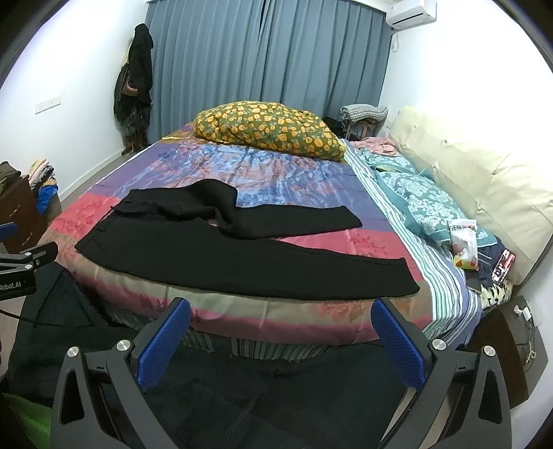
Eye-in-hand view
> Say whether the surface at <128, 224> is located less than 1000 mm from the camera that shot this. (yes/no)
Yes.
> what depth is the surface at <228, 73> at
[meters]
1.930 m.
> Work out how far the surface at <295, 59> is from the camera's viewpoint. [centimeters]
181.4 cm.
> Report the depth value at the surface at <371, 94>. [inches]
83.1 in.
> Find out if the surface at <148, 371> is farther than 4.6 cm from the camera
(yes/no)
Yes.
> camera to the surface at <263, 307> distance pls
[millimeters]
404 mm.
